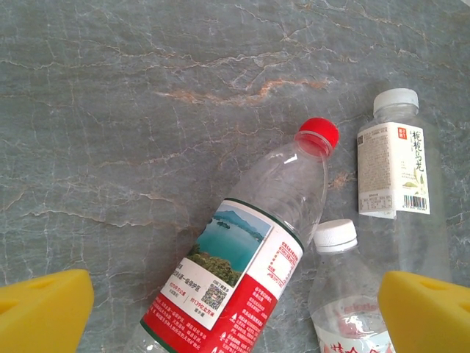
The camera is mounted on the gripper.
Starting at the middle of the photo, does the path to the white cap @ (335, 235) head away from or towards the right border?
towards
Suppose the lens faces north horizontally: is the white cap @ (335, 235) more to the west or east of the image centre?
east
